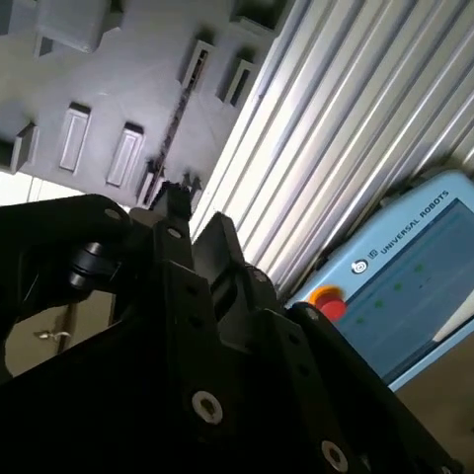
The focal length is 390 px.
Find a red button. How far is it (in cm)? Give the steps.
Location: (330, 303)
Endpoints: (321, 294), (343, 316)
Span in the image = sqrt((343 - 321)^2 + (316 - 294)^2) = 31 px
Physical span ≈ 3.1 cm
Depth = focal length * physical span / span in the image = 390 * 3.1 / 31 = 39.0 cm
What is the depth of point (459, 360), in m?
1.752
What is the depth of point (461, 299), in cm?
43.8
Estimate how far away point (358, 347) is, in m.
0.458
